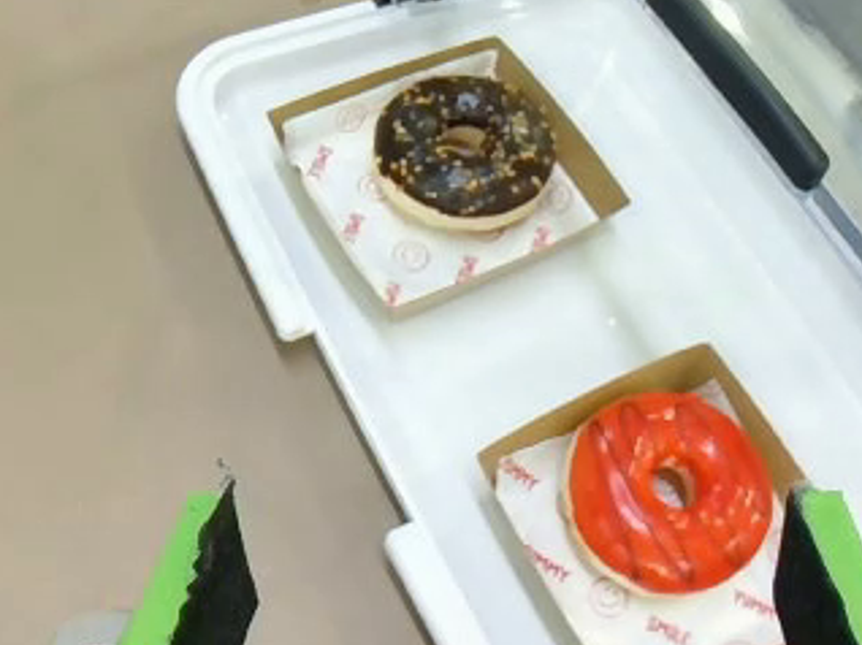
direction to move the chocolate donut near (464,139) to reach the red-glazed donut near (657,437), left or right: right
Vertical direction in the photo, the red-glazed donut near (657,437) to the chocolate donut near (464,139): up.
